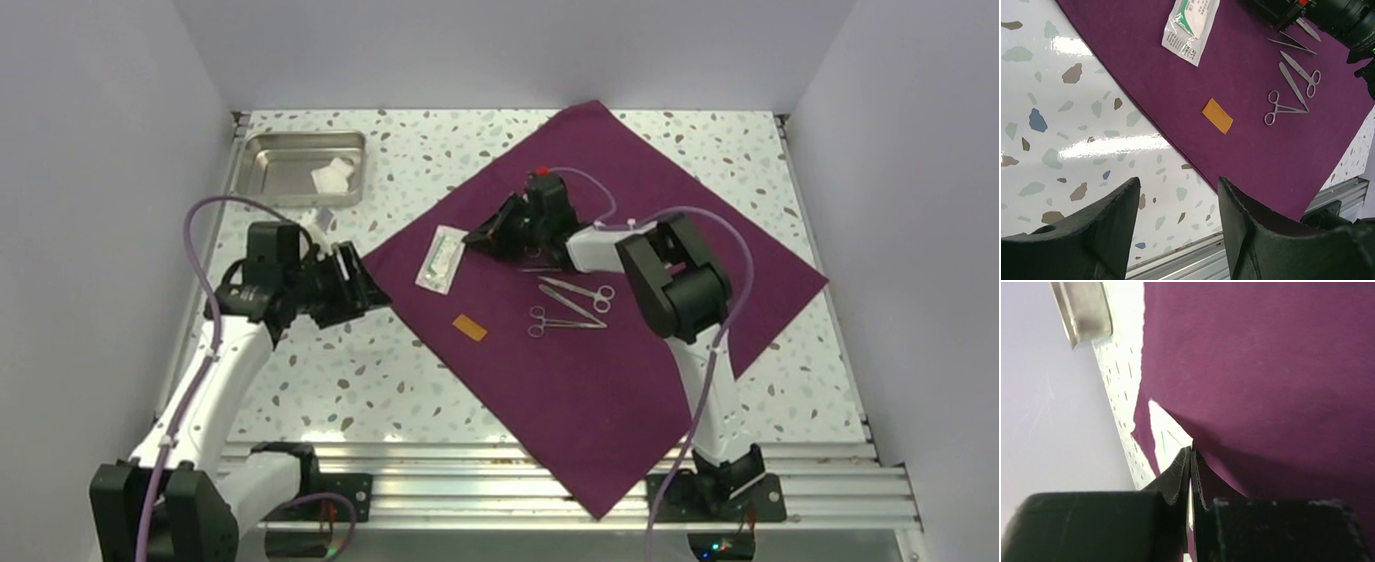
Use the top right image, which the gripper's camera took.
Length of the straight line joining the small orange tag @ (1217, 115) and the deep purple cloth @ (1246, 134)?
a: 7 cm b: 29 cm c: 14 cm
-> a
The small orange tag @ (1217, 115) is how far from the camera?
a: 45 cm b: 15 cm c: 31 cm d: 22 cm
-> c
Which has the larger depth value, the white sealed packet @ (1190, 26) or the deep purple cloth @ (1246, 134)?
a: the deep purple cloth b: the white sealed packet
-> a
